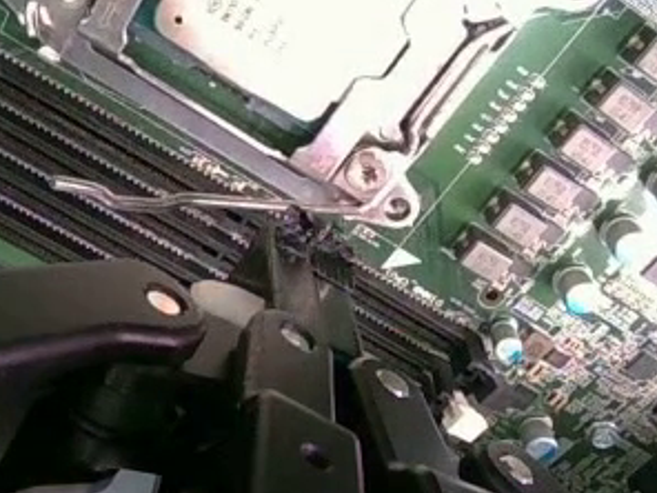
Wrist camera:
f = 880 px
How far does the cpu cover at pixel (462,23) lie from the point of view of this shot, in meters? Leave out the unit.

0.174

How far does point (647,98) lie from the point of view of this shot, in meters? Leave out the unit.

0.183

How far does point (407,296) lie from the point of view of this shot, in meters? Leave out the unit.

0.205

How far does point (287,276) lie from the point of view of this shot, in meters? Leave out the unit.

0.145

